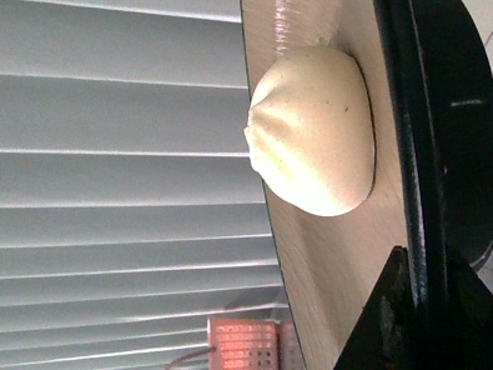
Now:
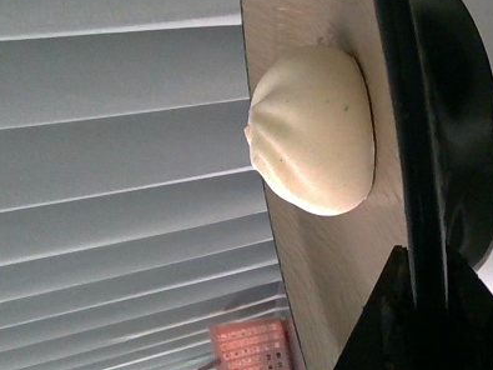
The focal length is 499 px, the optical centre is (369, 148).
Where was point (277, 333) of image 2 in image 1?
[270, 333]
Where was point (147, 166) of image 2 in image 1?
[203, 136]
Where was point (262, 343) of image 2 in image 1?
[256, 340]
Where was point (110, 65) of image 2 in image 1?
[201, 46]
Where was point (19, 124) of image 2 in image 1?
[128, 78]
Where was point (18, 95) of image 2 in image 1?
[133, 57]
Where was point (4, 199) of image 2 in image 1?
[92, 143]
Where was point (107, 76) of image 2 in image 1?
[198, 54]
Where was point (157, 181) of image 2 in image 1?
[208, 150]
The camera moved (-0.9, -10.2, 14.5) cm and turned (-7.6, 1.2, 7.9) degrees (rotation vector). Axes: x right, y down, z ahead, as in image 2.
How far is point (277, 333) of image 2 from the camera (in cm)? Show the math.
In image 1: (270, 333)
Lens distortion: small
Corrected for the turn = (270, 333) rotated by (7.6, -1.2, -7.9) degrees = (284, 273)
Shift in y = 273 - 333 = -60 px
Pixels from centre = 273 - 148 = 125 px
Depth = (focal length × move down - pixels from centre × move ahead) / shift = (499 × (-10.2) - 125 × 14.5) / (-60) = (-5089.8 - 1812.5) / (-60) = -6902.3 / (-60) = 115.0 cm
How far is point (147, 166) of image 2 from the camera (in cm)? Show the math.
In image 1: (203, 136)
Lens distortion: small
Corrected for the turn = (203, 136) rotated by (7.6, -1.2, -7.9) degrees = (185, 93)
Shift in y = 93 - 166 = -73 px
Pixels from centre = 93 - 148 = -55 px
Depth = (focal length × move down - pixels from centre × move ahead) / shift = (499 × (-10.2) - (-55) × 14.5) / (-73) = (-5089.8 - (-797.5)) / (-73) = -4292.3 / (-73) = 58.8 cm
